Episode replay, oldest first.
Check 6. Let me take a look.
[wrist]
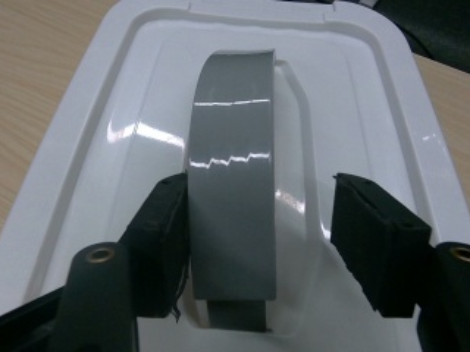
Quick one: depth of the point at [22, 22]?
37.6 cm
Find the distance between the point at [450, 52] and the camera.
139.0 cm
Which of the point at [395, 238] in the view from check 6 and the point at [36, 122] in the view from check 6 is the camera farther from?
the point at [36, 122] in the view from check 6
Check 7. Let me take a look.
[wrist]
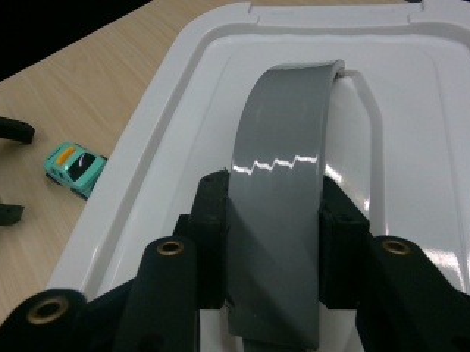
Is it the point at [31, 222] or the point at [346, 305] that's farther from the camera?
the point at [31, 222]
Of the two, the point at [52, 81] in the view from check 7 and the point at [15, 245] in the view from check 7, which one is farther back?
the point at [52, 81] in the view from check 7
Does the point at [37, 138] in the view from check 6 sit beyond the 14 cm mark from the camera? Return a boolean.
true
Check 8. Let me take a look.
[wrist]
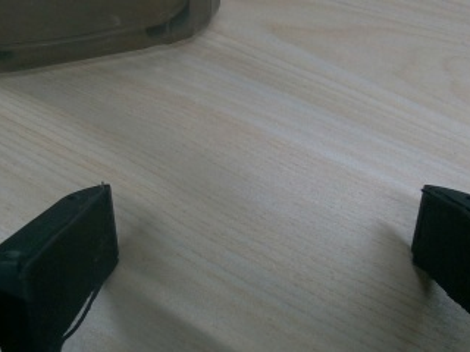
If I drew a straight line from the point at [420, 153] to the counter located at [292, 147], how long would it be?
4.6 cm
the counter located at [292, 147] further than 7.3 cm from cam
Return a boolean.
true
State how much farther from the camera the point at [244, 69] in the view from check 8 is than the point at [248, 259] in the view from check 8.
3.6 cm
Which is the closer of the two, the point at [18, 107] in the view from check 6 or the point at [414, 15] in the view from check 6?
the point at [18, 107] in the view from check 6
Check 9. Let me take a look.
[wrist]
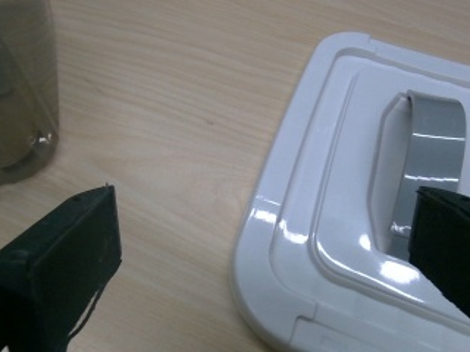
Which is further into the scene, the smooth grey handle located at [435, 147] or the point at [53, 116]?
the point at [53, 116]
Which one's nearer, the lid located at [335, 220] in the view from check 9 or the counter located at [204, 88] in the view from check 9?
the lid
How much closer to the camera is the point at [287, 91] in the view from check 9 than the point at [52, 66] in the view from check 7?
16.5 cm
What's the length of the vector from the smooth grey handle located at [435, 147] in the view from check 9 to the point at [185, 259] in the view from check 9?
13.7 cm
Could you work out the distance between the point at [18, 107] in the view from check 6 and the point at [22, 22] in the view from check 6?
13.9 cm
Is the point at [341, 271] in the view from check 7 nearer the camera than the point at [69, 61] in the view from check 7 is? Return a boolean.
true
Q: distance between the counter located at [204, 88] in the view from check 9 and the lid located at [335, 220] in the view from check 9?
13.0 cm
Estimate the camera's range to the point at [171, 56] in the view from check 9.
25.0 cm
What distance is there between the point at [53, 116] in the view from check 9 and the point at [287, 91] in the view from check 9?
16.3 cm
